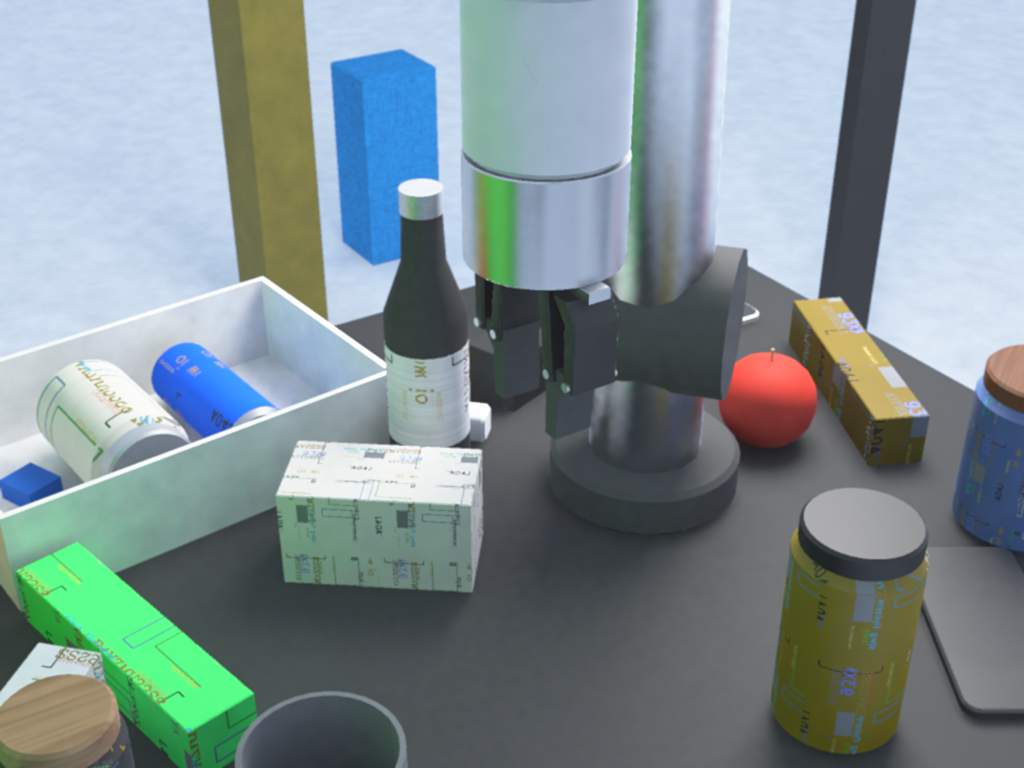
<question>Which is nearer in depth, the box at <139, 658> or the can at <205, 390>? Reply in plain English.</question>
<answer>The nearer to the camera, of the box at <139, 658> and the can at <205, 390>, is the box.</answer>
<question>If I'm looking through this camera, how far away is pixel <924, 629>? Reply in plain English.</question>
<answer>The camera is separated from pixel <924, 629> by 88.6 cm.</answer>
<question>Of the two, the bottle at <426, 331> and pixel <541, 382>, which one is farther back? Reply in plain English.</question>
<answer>Of the two, the bottle at <426, 331> and pixel <541, 382>, the farther is pixel <541, 382>.</answer>
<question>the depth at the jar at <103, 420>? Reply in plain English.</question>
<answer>The estimated depth of the jar at <103, 420> from the camera is 96.3 cm.</answer>
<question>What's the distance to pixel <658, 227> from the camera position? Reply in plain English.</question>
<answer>Relative to the camera, pixel <658, 227> sits at a depth of 86.5 cm.</answer>
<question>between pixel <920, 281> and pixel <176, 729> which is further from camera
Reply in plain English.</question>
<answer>In terms of distance to the camera, between pixel <920, 281> and pixel <176, 729> the larger belongs to pixel <920, 281>.</answer>
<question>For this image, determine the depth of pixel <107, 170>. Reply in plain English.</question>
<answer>From the lens, pixel <107, 170> is about 337.1 cm away.</answer>
